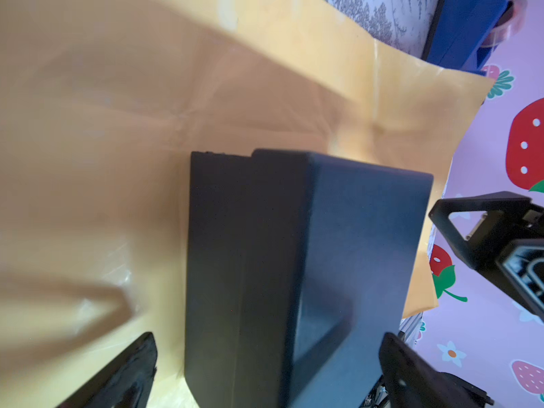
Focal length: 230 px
For the log: distance between the spot at pixel (114, 143) and the gift box at (305, 264)?
Answer:
Looks like 8.7 centimeters.
For the log: distance between the spot at pixel (180, 20) and the spot at pixel (47, 276)?
Answer:
Looks like 11.0 centimeters.
For the log: distance between the spot at pixel (203, 376) and the spot at pixel (424, 124)?
Answer:
Looks like 29.6 centimeters.
For the log: distance between the spot at pixel (69, 282) and the spot at pixel (212, 122)?
Answer:
Looks like 9.0 centimeters.
Please tell me the depth of the spot at pixel (47, 276) as seen from the camera.
Answer:
Depth: 8.4 centimeters.
Does the gap between the lens and the gift box at (305, 264) exceed 14 centimeters?
Answer:
No.
How far from the camera would you say the spot at pixel (212, 122) is?
Answer:
Close to 11.9 centimeters.
